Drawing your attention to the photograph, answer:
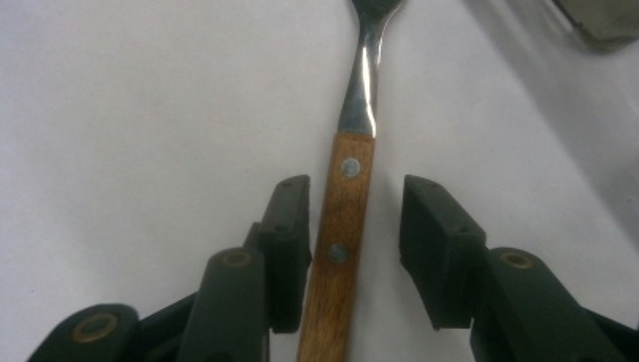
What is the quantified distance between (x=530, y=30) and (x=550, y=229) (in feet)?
0.224

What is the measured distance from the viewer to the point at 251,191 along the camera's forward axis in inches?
4.83

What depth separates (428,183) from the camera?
0.090 m

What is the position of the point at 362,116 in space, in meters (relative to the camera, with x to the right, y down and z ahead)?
(0.014, -0.021, 0.112)

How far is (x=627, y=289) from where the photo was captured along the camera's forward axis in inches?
4.40

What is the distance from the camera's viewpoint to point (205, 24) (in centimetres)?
12.6

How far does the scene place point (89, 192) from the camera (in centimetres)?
12.7

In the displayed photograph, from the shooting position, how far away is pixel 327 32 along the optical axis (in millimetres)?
123

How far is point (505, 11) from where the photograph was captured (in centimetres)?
11.8

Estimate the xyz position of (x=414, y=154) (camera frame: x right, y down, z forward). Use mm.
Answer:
(33, -9, 119)

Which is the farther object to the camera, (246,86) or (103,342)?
(246,86)

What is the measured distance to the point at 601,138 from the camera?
11.4 centimetres

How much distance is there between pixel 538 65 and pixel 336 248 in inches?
3.65

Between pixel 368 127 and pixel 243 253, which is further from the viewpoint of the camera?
pixel 368 127

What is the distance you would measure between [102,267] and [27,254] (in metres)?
0.029

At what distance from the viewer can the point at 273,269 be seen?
0.071 m

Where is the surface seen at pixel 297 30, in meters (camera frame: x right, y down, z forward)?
(-0.008, -0.054, 0.123)

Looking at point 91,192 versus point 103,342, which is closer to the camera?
point 103,342

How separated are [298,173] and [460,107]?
6.1cm

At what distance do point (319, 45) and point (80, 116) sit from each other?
0.092m

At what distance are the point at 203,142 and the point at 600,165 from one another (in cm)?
13.7
